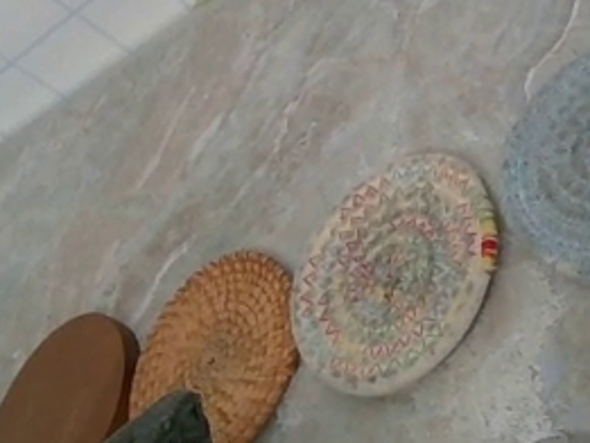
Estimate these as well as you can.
Q: Tell me the distance from the camera to point (396, 414). Give it in inches.
A: Looks like 13.6 inches.
Q: does point (64, 184) sit further than 49 inches away from the lens
A: No
Q: Of point (505, 310) and point (3, 157), which is a longer way from the camera?
A: Point (3, 157).
Q: In this picture, how far from the camera is point (412, 125) (inches)?
A: It's 16.3 inches away.
Q: How far into the scene is point (191, 351), counting from the camera (inches)?
A: Maybe 17.5 inches.
Q: Tell me the distance from the viewpoint to point (394, 161). Give it in inches.
A: Maybe 16.2 inches.
Q: Measure the straight-line distance from point (412, 125) to point (64, 184). Give it in inches.
A: About 12.2 inches apart.
